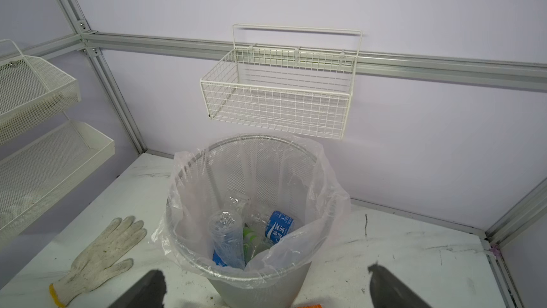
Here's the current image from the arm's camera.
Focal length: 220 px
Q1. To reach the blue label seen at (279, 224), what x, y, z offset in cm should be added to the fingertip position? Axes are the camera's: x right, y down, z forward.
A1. [3.4, 9.1, 37.4]

